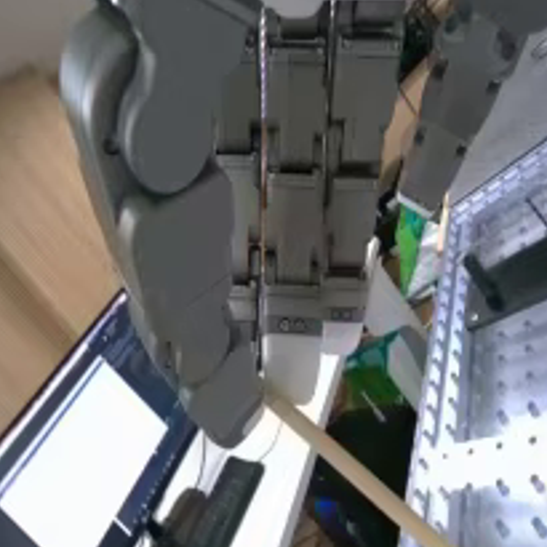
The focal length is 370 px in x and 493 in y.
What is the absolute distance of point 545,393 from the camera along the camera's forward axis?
0.962ft

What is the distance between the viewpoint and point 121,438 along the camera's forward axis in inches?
32.81

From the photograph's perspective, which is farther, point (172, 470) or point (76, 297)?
point (76, 297)

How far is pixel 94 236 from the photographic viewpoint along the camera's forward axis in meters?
2.492

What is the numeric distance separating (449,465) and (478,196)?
0.362 m

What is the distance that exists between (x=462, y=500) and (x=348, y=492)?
0.664 metres

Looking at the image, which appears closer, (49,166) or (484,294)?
(484,294)

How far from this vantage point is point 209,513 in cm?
75.6

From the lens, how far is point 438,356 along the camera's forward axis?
423 mm

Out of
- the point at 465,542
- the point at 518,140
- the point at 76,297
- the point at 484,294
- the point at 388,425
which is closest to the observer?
the point at 465,542

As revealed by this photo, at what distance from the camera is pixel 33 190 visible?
2.378 m

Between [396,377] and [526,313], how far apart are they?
34.93 inches

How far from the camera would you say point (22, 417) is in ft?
2.548

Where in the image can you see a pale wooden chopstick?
(366, 478)

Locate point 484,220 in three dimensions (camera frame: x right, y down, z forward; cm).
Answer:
(30.1, -5.8, 51.7)

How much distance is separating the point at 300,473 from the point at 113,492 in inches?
17.36

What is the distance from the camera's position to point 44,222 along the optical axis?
2.351m

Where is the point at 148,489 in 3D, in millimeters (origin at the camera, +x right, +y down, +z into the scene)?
(-281, 365, 822)
